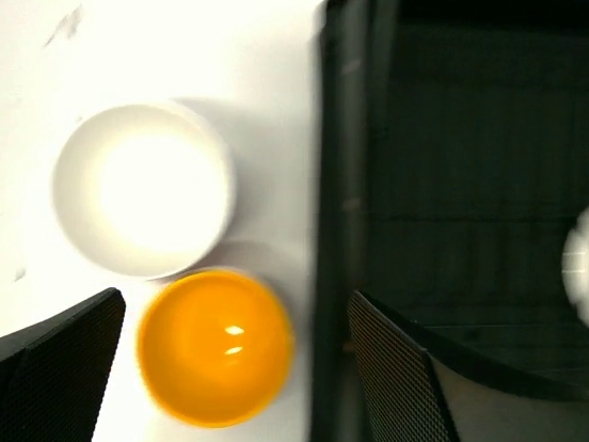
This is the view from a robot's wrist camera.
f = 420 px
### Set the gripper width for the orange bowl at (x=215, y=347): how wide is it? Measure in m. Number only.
0.111

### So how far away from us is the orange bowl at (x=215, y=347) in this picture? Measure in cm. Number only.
33.2

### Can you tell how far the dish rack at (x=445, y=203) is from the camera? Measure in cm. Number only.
35.6

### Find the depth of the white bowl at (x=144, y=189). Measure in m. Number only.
0.356

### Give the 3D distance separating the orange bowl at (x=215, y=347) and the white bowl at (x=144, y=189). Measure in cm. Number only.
14.5

